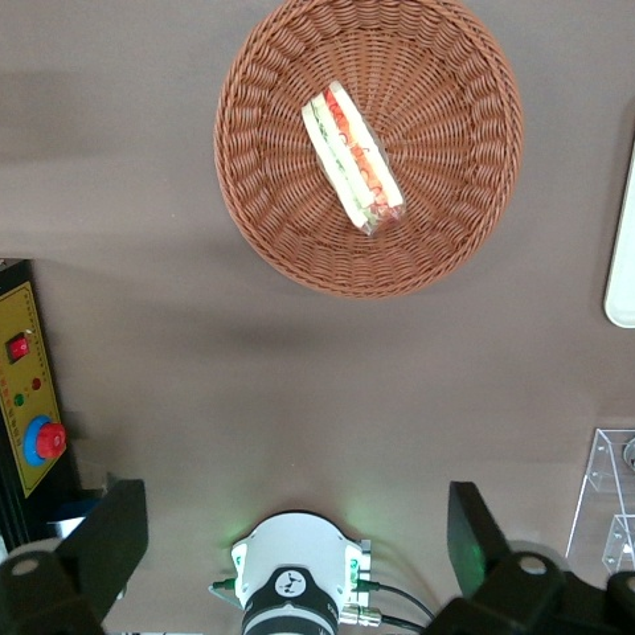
Operator: How far to the side of the end effector does the sandwich lie? Round it. Spell it out.
Robot: right three centimetres
Operator: how much do i slide the jaws over and up or down so they're lined up on the basket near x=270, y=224
Round it. Spell it out.
Robot: left six centimetres, up nine centimetres
Operator: Would the basket remain out ahead of the end effector after it moves 22 centimetres forward?
Robot: yes
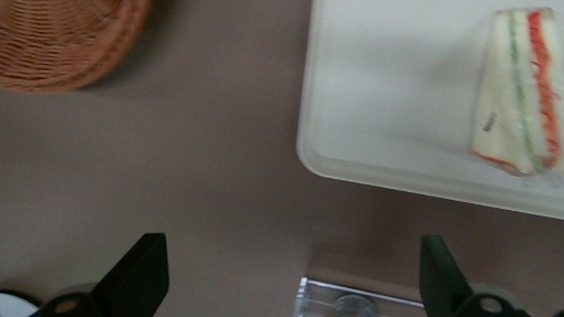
Operator: How far to the side of the end effector does the sandwich lie? Round it. Spell it out.
Robot: right nineteen centimetres
Operator: Would the sandwich remain out ahead of the end effector after it moves 17 centimetres forward?
Robot: yes
